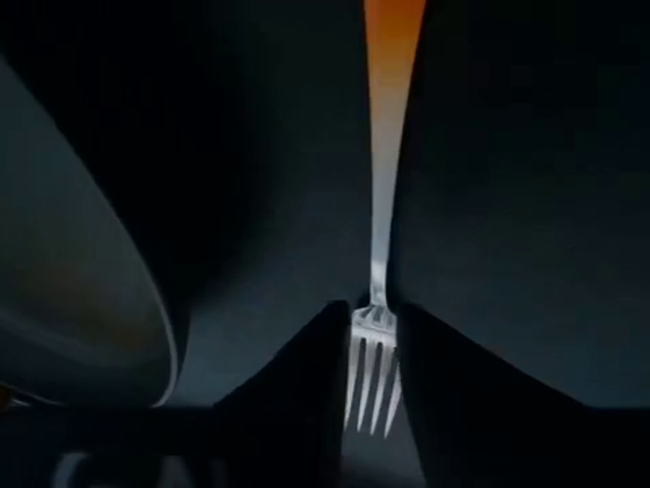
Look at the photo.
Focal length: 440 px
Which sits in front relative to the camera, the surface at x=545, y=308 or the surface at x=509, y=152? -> surface at x=509, y=152
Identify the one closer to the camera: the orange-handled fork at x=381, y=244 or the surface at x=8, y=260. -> orange-handled fork at x=381, y=244
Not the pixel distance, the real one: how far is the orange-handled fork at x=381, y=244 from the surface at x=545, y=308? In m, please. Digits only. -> 0.050
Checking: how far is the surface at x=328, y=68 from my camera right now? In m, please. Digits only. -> 0.103
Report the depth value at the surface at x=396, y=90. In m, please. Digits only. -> 0.095
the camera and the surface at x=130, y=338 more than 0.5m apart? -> no
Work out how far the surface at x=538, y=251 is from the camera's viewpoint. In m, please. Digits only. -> 0.111
